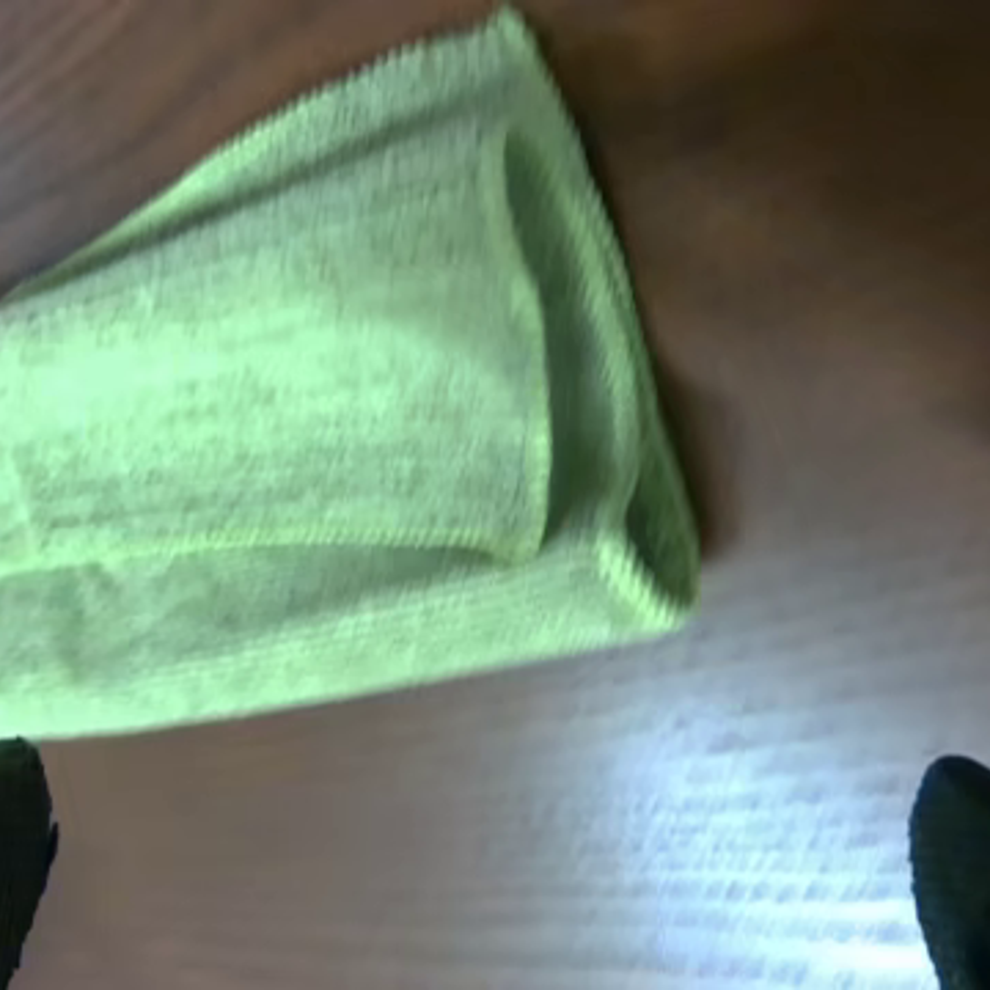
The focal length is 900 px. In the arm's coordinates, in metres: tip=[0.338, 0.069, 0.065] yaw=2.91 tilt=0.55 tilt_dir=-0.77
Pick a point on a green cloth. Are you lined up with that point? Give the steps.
Green cloth: pixel (265, 479)
Going straight down, the gripper lands at: (673, 627)
Gap right in the image ≈ -0.081 m
Gap up in the image ≈ 0.023 m
Image right, in the arm's axes = (cos(yaw), sin(yaw)) = (cos(2.91), sin(2.91)) = (-0.973, 0.230)
Image up, in the arm's axes = (-sin(yaw), cos(yaw)) = (-0.230, -0.973)
Move = gap right × image right + gap up × image up = -0.081 × (-0.973, 0.230) + 0.023 × (-0.230, -0.973) = (0.074, -0.041) m
Target = tip + move = (0.338, 0.069) + (0.074, -0.041) = (0.412, 0.028) m
Distance to move = √(0.074² + (-0.041)²) = 0.085 m
Lined up (within 0.02 m)? 0.085 ≥ 0.02, so no
